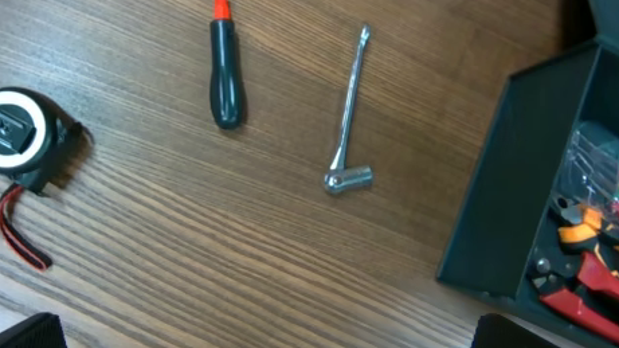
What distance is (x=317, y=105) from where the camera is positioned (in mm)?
328

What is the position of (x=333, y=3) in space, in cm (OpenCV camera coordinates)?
(1.8, -13.1, 33.9)

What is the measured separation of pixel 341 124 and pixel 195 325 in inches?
7.04

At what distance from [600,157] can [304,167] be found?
0.247 m

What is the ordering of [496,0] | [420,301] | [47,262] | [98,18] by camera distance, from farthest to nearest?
[496,0] → [420,301] → [98,18] → [47,262]

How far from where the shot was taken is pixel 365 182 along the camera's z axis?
32.1 cm

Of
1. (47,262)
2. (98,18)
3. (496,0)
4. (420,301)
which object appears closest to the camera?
(47,262)

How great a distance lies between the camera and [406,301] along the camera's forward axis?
13.14 inches

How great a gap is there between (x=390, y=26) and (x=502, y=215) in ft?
0.542

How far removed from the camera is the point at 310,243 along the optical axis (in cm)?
31.8

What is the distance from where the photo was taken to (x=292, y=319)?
310 millimetres

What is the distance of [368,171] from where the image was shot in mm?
319

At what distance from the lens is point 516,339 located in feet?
0.273

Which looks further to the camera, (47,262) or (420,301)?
(420,301)

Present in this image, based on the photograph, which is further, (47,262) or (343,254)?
(343,254)

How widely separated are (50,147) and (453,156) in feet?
0.943

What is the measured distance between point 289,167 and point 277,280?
81 millimetres

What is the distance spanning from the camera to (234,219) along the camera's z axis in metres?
0.305

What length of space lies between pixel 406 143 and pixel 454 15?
0.115m

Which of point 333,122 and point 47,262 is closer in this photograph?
point 47,262

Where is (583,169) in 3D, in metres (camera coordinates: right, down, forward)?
(0.219, -0.003, 0.367)

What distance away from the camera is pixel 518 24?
0.381 meters

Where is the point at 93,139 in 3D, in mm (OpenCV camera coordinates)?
(-147, -24, 284)
